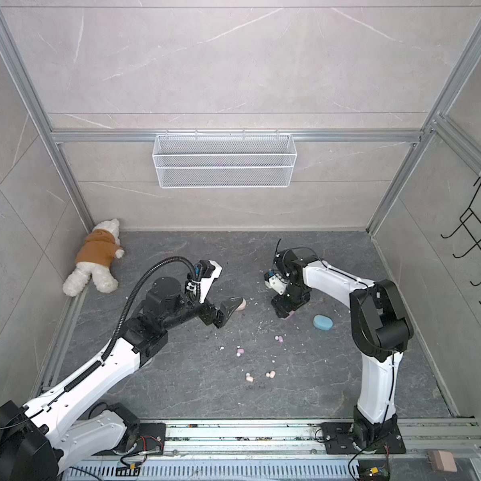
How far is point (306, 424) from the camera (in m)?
0.787
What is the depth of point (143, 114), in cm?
89.5
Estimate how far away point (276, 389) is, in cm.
83.0
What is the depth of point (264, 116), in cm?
90.2
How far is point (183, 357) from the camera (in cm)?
89.1
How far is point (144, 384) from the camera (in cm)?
84.2
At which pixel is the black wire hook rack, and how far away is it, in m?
(469, 219), 0.785 m
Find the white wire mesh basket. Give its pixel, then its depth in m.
(277, 153), 0.941 m
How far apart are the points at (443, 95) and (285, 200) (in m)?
0.556
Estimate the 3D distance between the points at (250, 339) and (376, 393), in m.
0.396
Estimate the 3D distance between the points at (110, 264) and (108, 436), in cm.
60.8
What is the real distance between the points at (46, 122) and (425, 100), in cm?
115.1
